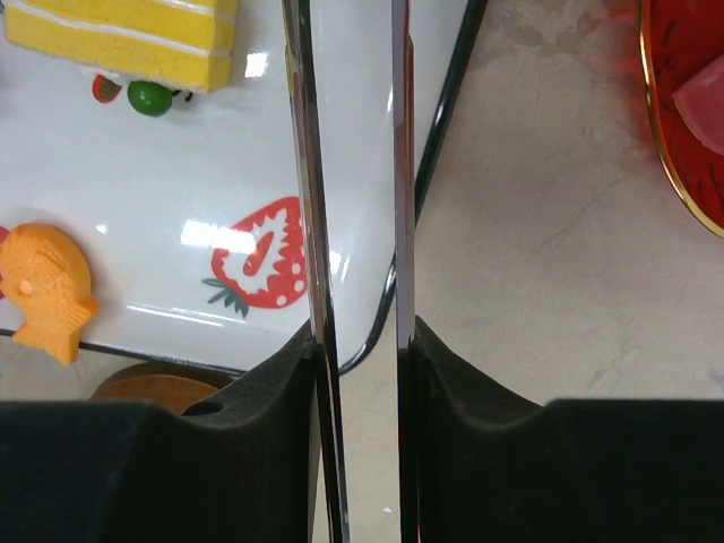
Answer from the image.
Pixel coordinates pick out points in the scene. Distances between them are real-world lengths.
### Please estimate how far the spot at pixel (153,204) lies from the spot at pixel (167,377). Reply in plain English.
The spot at pixel (167,377) lies at a distance from the spot at pixel (153,204) of about 9.2 centimetres.

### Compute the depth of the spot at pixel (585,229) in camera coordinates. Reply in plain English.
Measured from the camera, the spot at pixel (585,229) is 20.9 centimetres away.

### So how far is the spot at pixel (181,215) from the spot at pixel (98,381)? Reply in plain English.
A string stretched from the spot at pixel (181,215) to the spot at pixel (98,381) would measure 11.7 centimetres.

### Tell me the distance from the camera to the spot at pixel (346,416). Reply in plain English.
The spot at pixel (346,416) appears at a camera distance of 26.1 centimetres.

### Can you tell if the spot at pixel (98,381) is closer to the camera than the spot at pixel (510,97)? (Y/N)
N

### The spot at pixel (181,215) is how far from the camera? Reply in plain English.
From where the picture was taken, the spot at pixel (181,215) is about 19.6 centimetres away.

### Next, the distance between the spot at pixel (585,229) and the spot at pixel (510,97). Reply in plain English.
The Euclidean distance from the spot at pixel (585,229) to the spot at pixel (510,97) measures 7.3 centimetres.

